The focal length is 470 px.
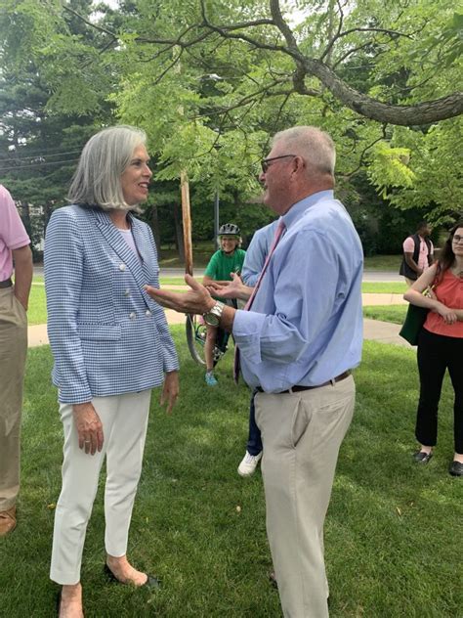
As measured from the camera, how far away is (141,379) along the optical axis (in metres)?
2.19

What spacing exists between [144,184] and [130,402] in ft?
3.40

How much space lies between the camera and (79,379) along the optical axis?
6.41 ft

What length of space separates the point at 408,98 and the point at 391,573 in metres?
5.47

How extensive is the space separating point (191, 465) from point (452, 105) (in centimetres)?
345

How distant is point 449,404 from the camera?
5141 millimetres

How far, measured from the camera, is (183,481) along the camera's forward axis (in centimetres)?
353

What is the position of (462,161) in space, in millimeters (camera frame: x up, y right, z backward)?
(2264, 3558, -7238)

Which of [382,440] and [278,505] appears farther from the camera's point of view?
[382,440]

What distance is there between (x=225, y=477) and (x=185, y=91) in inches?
158

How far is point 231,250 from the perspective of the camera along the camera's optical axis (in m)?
5.46

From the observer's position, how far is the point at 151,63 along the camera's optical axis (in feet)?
16.7

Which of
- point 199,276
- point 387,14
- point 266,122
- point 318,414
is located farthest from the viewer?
point 199,276

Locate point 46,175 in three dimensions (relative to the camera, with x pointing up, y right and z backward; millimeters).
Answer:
(9397, -13046, -33125)

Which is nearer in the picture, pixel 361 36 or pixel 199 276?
pixel 361 36

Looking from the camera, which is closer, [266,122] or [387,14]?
[387,14]

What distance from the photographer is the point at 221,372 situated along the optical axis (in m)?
6.34

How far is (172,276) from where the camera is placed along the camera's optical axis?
2348 cm

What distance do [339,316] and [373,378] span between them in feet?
14.7

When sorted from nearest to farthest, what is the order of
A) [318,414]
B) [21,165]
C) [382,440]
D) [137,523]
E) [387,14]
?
[318,414]
[137,523]
[382,440]
[387,14]
[21,165]

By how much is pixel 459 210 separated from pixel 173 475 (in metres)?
8.75

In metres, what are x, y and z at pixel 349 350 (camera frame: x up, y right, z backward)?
(-0.17, 0.47, -1.87)

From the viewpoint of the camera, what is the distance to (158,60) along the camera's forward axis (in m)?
5.14
